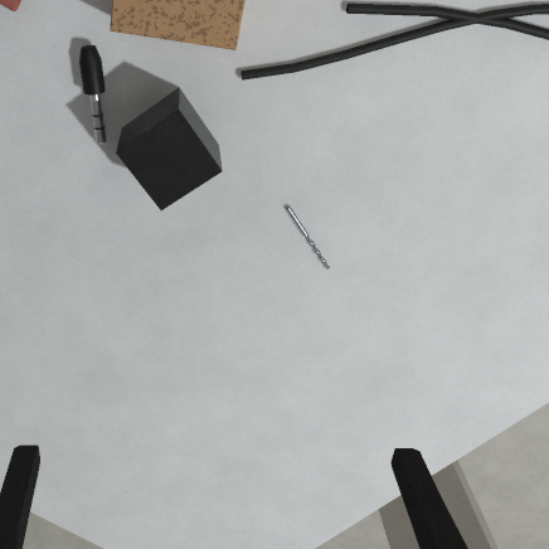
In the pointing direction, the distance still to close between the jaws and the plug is 11.2 inches.
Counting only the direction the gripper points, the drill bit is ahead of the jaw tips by 11.5 inches.
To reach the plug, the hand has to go left.
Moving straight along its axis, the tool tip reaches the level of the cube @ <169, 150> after 10.0 inches.
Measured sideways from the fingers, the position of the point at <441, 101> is 5.8 inches to the right.
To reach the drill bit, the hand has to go right.
